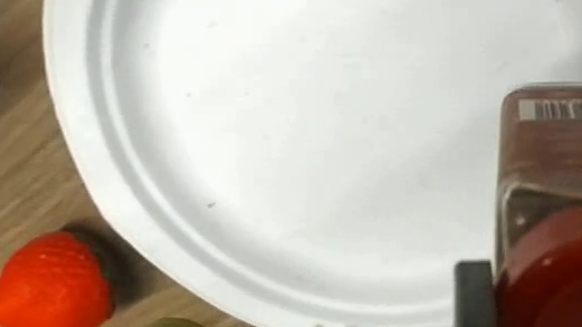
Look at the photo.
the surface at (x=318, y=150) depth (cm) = 32.2
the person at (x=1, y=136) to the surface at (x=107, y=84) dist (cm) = No person in view
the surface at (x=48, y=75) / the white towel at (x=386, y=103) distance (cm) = White towel not visible
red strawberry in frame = Yes
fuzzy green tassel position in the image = Can't see any fuzzy green tassel
